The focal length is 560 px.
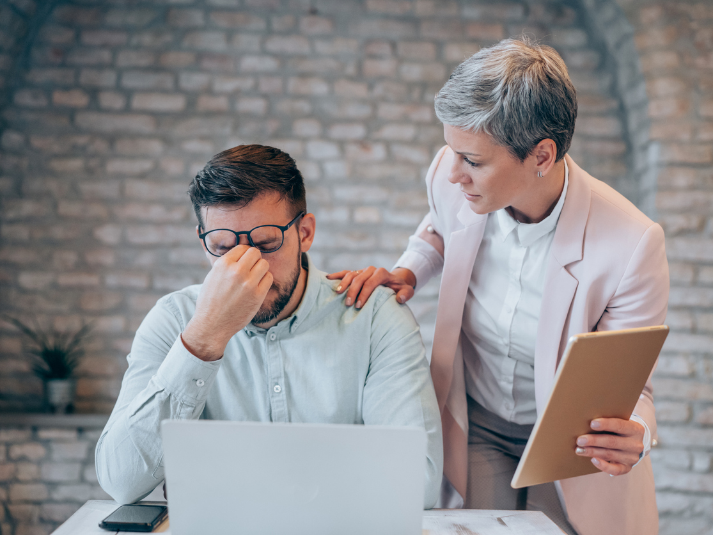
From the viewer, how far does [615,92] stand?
2.81 metres

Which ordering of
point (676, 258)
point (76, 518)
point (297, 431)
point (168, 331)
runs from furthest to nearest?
point (676, 258) → point (168, 331) → point (76, 518) → point (297, 431)

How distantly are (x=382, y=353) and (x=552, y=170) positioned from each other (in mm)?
601

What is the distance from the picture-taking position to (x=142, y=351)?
51.7 inches

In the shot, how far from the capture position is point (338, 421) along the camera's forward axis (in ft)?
4.48

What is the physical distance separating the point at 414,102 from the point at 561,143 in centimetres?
170

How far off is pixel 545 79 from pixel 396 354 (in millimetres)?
704

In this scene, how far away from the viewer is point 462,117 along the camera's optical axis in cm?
121

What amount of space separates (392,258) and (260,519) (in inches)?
82.6

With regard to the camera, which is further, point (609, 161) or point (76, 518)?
point (609, 161)

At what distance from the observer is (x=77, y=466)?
8.85 feet

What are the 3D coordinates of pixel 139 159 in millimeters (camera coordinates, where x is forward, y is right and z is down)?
(2837, -1089, -542)

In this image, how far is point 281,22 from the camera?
281 cm

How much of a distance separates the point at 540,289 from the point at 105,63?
8.14 ft

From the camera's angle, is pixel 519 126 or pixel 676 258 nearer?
pixel 519 126

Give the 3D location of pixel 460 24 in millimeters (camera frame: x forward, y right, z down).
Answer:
(2816, 526, -1231)

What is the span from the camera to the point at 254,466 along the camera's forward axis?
2.60 ft

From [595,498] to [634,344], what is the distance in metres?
0.59

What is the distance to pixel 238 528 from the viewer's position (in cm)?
83

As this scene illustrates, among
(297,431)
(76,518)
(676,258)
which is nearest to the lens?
(297,431)

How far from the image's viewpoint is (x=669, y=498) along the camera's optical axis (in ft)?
8.38

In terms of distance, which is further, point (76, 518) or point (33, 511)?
point (33, 511)

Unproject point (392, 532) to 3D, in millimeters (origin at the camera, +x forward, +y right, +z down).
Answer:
(817, 54, 388)
